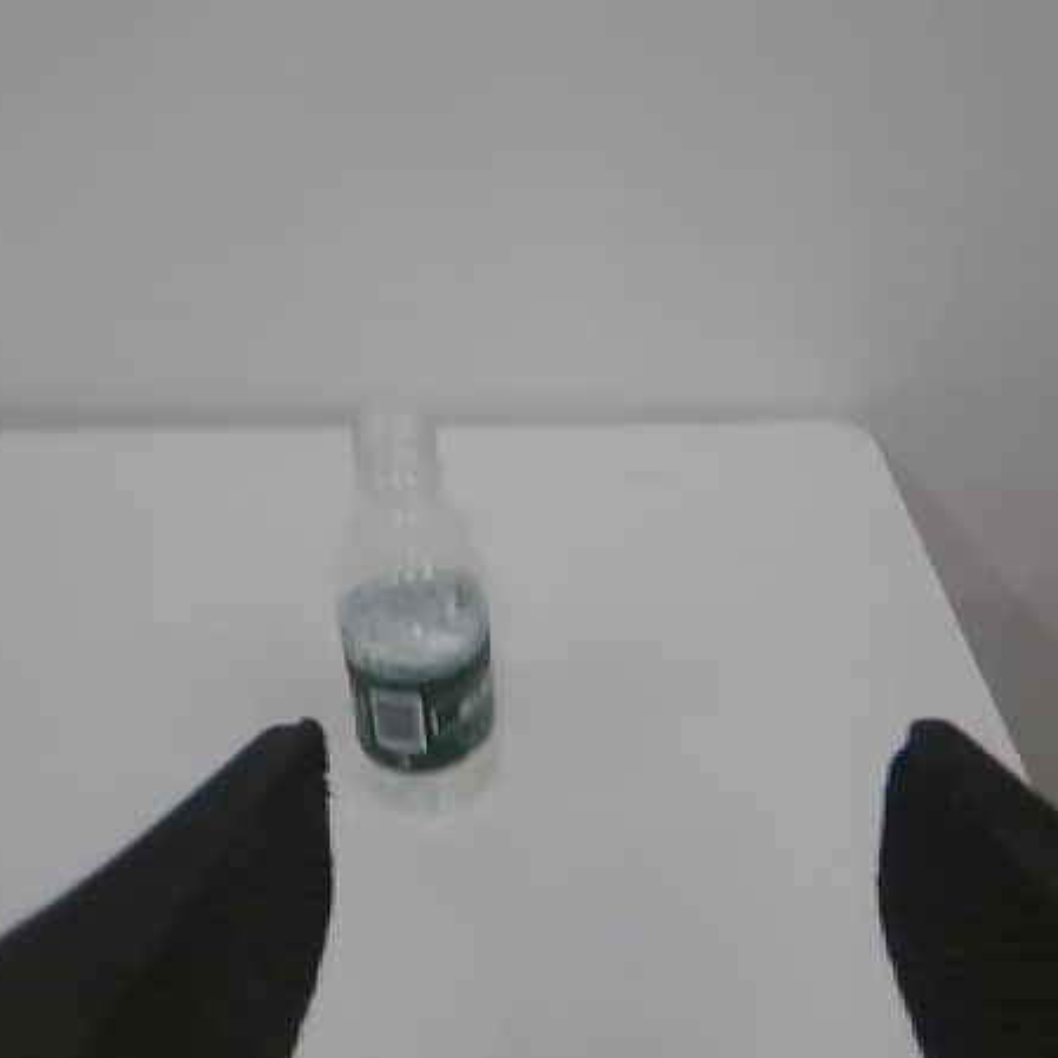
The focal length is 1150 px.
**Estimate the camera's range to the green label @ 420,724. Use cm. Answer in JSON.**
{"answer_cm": 46.7}

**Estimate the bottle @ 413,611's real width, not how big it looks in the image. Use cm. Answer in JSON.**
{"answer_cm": 5.9}

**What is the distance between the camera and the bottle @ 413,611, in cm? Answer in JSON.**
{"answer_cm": 44.6}

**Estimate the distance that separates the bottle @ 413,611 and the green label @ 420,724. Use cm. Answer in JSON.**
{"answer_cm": 5.2}

